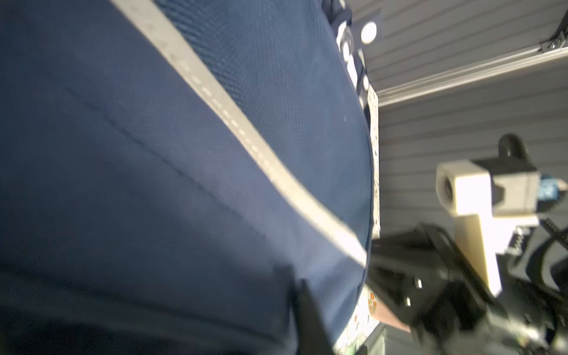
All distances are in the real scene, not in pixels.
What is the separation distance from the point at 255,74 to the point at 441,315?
0.212 meters

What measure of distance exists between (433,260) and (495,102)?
69.9 cm

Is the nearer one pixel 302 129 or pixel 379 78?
pixel 302 129

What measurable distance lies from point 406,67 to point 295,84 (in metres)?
0.738

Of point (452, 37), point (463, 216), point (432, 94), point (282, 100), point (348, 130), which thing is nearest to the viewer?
point (282, 100)

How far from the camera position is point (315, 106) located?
3.98 inches

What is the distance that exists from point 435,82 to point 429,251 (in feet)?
2.374

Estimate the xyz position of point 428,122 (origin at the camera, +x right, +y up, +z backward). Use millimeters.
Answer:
(494, 174, -678)

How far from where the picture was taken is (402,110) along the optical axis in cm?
74.1

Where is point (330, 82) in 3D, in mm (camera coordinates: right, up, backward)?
(26, 50, -112)

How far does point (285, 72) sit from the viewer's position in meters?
0.082

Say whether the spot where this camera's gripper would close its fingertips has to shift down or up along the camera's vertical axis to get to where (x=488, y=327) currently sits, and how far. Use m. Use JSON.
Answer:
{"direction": "down", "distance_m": 0.041}

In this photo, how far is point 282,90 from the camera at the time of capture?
0.081 meters

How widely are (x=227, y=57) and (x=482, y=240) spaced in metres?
0.193

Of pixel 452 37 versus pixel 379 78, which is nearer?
pixel 452 37

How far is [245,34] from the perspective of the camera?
0.217ft

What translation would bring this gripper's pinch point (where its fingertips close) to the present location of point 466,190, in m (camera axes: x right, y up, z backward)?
(0.125, 0.042, -0.041)

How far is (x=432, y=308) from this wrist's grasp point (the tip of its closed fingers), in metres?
0.148

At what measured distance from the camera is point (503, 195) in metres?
0.129

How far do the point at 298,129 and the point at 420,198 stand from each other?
0.726 meters

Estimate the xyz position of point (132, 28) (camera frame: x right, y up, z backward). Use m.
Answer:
(-0.036, 0.033, -0.047)

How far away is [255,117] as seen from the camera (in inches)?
2.81

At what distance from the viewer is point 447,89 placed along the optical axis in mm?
659

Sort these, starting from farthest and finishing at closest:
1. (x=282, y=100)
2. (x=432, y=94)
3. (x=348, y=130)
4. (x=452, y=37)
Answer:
(x=432, y=94) > (x=452, y=37) > (x=348, y=130) > (x=282, y=100)

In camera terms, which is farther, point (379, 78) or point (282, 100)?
point (379, 78)

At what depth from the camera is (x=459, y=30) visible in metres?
0.501

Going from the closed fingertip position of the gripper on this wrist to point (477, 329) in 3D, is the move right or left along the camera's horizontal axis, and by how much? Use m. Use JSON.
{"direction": "right", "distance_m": 0.132}
